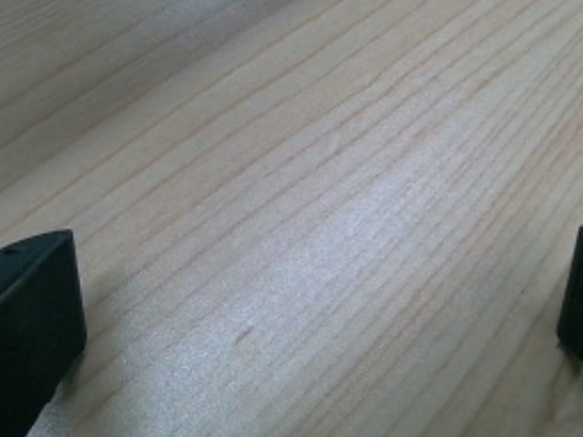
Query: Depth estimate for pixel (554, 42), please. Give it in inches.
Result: 7.0 inches
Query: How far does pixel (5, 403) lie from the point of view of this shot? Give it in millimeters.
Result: 70 millimeters
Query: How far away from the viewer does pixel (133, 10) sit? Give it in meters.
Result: 0.179 meters
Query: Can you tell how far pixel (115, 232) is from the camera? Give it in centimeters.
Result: 14.0 centimeters
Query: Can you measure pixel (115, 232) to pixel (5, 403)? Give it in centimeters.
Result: 7.4 centimeters
